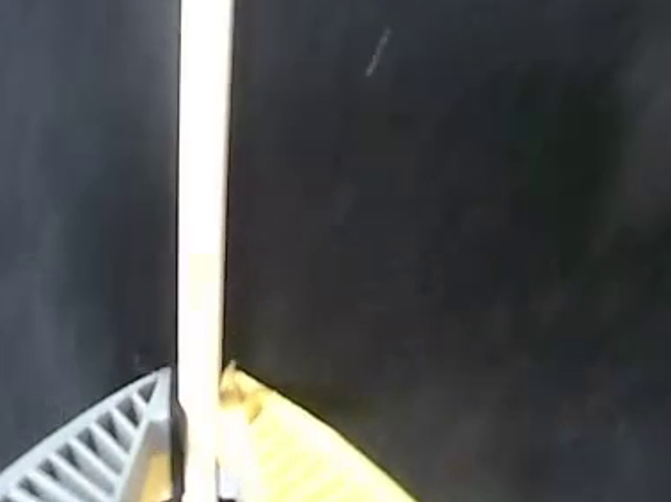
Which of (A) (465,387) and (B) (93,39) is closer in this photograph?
(B) (93,39)

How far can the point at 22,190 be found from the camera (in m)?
0.103

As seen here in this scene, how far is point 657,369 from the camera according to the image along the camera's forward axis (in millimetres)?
126

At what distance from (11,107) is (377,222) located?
0.165ft

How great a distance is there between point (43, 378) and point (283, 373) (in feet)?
0.117

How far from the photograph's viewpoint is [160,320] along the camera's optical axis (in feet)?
0.375

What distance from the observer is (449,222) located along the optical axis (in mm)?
112

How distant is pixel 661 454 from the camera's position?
0.132m

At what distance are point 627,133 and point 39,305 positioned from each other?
3.22 inches

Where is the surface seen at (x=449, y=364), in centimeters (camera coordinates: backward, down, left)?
(-12.2, 1.7, -1.7)

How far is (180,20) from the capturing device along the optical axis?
0.325ft

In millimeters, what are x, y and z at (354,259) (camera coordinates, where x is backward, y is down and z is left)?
(-113, 1, -3)

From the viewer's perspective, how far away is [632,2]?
103 mm

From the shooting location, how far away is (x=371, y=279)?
0.375ft
